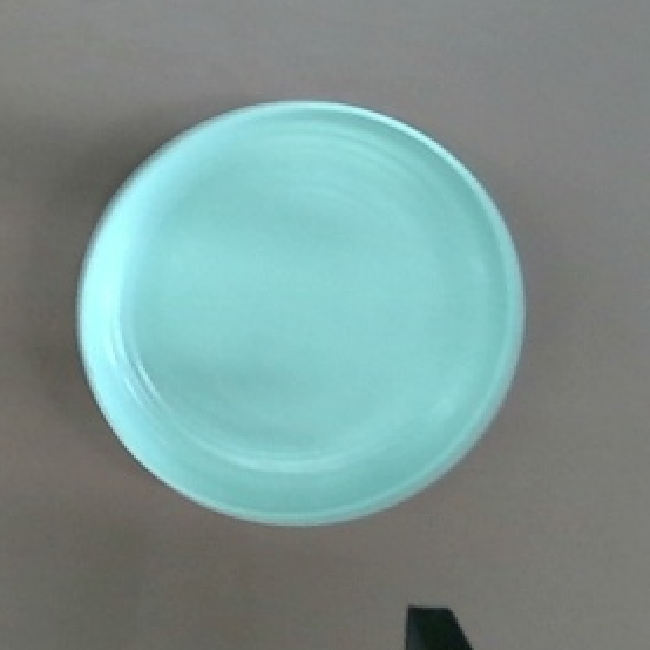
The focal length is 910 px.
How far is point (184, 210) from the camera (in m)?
0.416
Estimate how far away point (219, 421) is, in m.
0.444
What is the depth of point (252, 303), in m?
0.431
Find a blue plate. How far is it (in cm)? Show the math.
Position in the image: (301, 285)
Edge pixels: (105, 410), (497, 214)
Size in pixels = √((497 − 105)² + (410 − 214)²) = 438 px
Physical size ≈ 19.7 cm
Distance = focal length × physical size ÷ size in pixels = 910 × 19.7 ÷ 438 = 40.9 cm
